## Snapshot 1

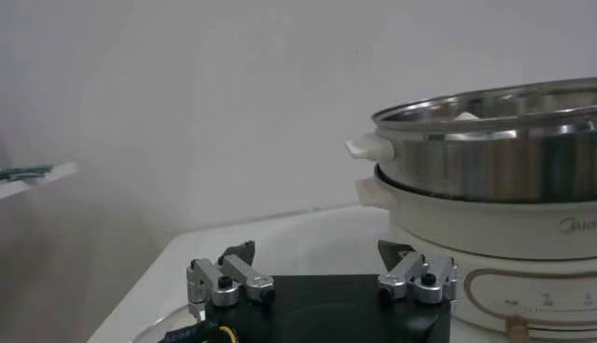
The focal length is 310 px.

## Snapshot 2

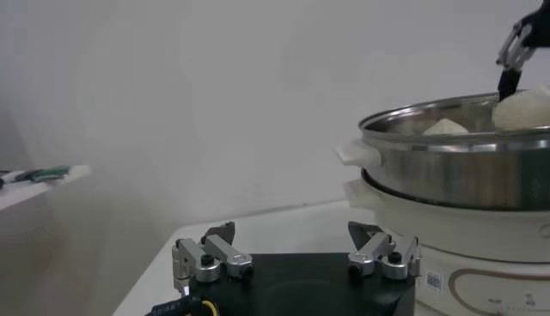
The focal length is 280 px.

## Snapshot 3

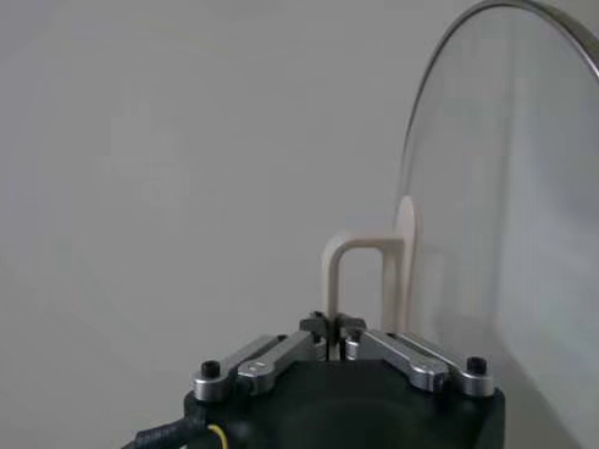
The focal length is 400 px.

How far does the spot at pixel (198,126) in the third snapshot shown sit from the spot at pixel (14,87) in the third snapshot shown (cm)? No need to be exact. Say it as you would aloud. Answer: twenty-six centimetres
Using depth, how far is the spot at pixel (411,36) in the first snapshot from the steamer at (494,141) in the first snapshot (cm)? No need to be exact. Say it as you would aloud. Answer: forty-four centimetres
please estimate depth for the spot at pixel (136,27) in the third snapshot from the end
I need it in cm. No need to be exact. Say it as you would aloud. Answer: fifty-nine centimetres
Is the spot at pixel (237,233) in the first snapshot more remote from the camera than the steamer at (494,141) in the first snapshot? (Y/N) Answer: Y
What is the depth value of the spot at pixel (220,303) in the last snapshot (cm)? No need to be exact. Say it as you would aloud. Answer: sixty-one centimetres
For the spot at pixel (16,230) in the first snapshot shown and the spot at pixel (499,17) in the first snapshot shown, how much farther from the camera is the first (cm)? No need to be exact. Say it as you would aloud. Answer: eleven centimetres
